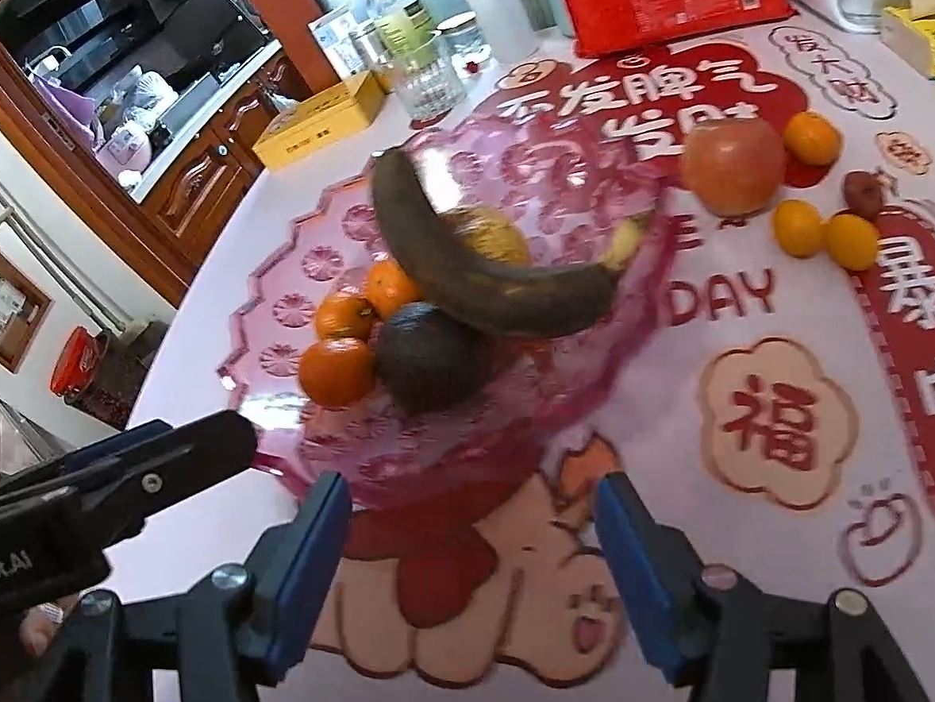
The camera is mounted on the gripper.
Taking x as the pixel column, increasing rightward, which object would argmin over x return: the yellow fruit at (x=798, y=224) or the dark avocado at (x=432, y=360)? the dark avocado
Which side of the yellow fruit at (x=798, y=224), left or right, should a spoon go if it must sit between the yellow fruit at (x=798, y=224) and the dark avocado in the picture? left
